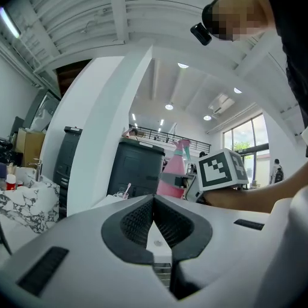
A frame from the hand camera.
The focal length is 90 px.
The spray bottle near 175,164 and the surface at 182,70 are 6.06 meters apart.
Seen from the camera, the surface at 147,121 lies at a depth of 7.16 meters.
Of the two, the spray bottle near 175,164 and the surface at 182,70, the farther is the surface at 182,70.
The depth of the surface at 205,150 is 7.13 meters.
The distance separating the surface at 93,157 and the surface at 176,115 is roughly 7.40 meters.
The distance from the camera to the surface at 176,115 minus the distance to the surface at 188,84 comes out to 2.24 meters.
